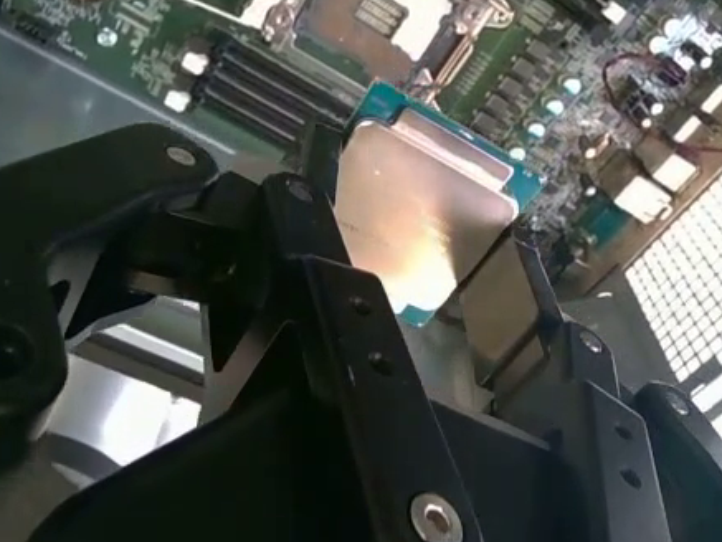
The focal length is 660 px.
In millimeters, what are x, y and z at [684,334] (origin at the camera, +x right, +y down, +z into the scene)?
(135, 27, 266)

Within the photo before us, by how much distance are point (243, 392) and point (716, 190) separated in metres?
0.262

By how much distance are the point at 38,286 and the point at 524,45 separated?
262mm

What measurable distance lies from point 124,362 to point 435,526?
0.532 feet

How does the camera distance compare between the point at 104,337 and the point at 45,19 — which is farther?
the point at 45,19

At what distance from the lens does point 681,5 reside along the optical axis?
273mm

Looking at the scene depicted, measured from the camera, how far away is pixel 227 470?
0.226 feet

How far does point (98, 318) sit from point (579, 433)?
70 mm

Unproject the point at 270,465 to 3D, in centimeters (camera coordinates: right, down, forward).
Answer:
(-1.0, 2.1, 7.2)

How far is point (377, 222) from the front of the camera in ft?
0.481

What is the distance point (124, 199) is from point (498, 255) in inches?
3.43

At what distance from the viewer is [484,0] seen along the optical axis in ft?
0.900

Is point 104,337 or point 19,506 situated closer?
point 19,506

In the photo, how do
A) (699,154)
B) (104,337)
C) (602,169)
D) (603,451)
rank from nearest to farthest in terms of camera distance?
1. (603,451)
2. (104,337)
3. (699,154)
4. (602,169)

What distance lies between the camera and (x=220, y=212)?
0.347 ft

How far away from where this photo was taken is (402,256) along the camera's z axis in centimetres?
15.2

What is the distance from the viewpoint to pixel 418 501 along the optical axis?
0.064 metres

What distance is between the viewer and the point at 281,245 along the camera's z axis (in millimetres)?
95

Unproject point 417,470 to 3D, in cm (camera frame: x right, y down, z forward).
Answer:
(0.6, 2.0, 6.7)

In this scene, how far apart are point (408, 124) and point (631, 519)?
8.5cm

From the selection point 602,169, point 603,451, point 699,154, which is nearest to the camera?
point 603,451

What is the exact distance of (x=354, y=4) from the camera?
277mm

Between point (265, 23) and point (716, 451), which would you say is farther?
point (265, 23)
